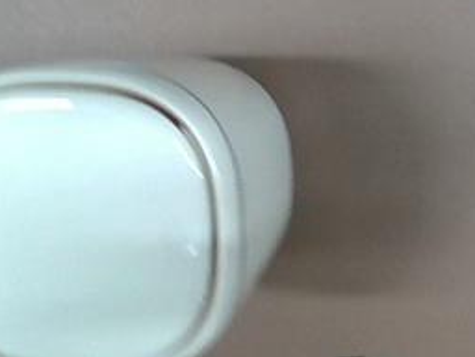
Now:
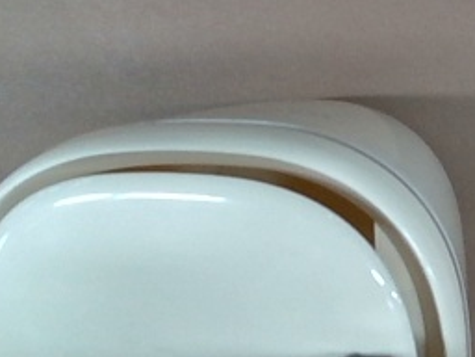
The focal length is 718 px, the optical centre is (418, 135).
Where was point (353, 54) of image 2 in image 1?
[217, 25]
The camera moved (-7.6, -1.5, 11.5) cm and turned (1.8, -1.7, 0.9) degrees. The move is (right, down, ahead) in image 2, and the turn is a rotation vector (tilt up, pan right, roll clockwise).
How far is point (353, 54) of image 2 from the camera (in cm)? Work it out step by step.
Same point in image 1: (217, 25)
Lens distortion: small
Without the rotation = (217, 25) rotated by (-1.8, 1.7, -0.9) degrees = (239, 52)
Shift in x = 239 − 353 = -114 px
Pixels from centre = 239 − 418 = -179 px
Depth = (focal length × move right − pixels from centre × move ahead) / shift = (718 × (-7.6) − (-179) × 11.5) / (-114) = (-5456.8 − (-2058.5)) / (-114) = -3398.3 / (-114) = 29.8 cm
